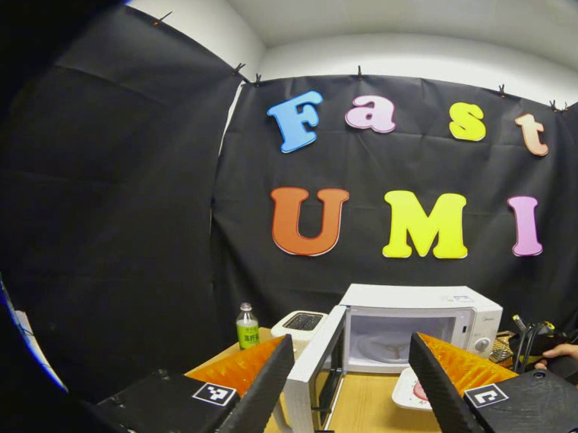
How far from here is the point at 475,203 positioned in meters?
0.729

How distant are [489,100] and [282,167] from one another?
1.072 m

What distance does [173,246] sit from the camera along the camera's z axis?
0.865 meters

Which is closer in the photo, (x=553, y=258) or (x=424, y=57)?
(x=553, y=258)

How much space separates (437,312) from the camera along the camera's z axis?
16.65 inches

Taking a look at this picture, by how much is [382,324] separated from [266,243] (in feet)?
1.881

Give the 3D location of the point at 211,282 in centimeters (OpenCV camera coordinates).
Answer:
(-35.3, 31.1, 99.3)

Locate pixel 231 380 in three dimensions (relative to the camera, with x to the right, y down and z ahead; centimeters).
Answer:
(-3.3, 8.0, 8.4)

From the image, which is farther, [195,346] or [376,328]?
[195,346]

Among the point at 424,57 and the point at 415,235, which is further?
the point at 424,57

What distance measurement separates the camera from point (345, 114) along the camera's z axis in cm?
97.4

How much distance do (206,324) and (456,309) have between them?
95.3 cm

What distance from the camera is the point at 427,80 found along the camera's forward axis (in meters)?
0.865

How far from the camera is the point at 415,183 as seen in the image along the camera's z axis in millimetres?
830

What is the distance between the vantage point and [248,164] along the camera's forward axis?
1.060 m

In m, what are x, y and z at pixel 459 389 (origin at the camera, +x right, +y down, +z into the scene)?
(0.061, 0.080, 0.054)

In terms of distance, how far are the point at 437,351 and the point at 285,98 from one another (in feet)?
4.045

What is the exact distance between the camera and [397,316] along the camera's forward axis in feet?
1.524

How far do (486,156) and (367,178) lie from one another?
1.761ft

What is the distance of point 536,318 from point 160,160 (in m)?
1.687

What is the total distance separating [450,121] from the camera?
0.810 metres
